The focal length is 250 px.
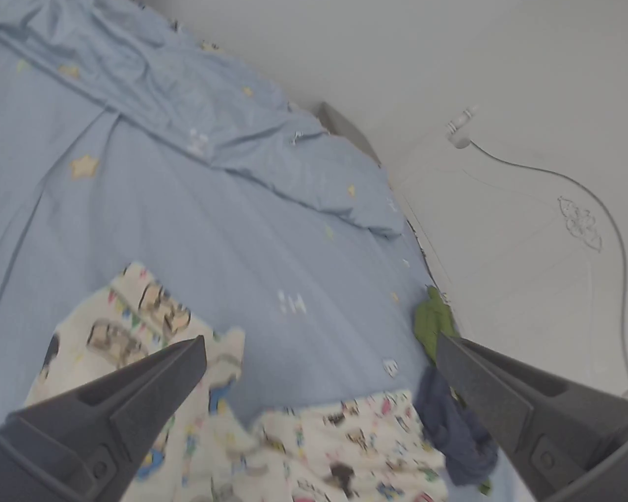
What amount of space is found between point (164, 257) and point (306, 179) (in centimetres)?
33.1

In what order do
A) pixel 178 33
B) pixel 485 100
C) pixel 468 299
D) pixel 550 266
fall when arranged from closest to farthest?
1. pixel 178 33
2. pixel 550 266
3. pixel 468 299
4. pixel 485 100

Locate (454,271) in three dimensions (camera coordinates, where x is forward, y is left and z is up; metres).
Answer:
(0.894, -0.531, -0.088)

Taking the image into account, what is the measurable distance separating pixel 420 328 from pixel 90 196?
0.626 m

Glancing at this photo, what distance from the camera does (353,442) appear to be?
0.284 meters

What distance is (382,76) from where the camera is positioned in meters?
1.239

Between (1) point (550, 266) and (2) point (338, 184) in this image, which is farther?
(1) point (550, 266)

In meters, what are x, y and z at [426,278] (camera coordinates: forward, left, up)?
(0.833, -0.384, -0.101)

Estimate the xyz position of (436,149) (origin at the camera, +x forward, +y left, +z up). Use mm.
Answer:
(1064, -583, 465)

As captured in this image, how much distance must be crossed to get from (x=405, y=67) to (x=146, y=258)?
1.610 metres

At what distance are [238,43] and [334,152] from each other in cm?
93.8

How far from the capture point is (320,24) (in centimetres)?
96.0

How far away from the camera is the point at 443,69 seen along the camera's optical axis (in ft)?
3.769

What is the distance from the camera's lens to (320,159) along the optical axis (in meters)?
0.556

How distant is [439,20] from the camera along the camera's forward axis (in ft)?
3.154

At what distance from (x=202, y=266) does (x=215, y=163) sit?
18.3 cm

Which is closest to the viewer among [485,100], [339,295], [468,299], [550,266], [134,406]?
[134,406]

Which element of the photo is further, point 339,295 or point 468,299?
point 468,299

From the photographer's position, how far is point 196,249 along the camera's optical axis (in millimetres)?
284

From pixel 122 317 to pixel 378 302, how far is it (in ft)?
1.478

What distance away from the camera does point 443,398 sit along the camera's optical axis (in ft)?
1.343

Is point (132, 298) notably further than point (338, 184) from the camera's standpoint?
No

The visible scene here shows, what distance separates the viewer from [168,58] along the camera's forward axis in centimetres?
33.2
